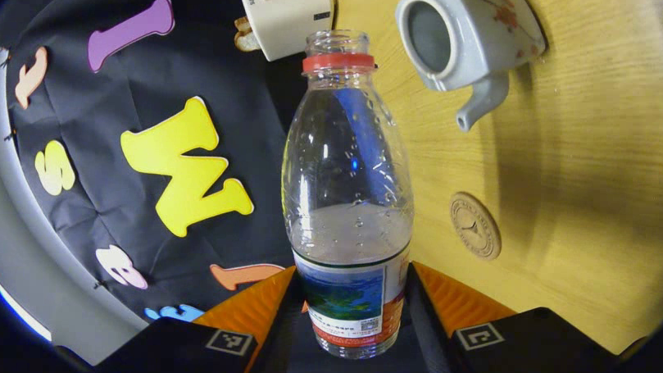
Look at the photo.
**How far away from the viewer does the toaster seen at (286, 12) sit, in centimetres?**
Around 32.7 centimetres

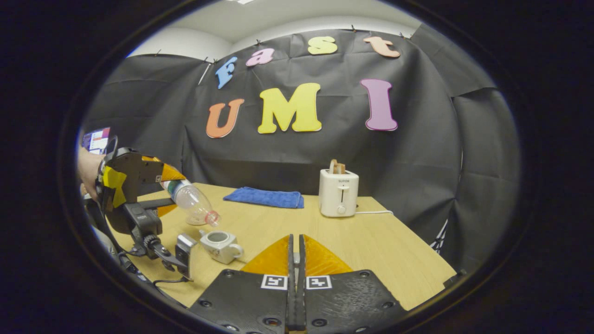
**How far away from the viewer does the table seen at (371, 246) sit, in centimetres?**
Around 28.4 centimetres

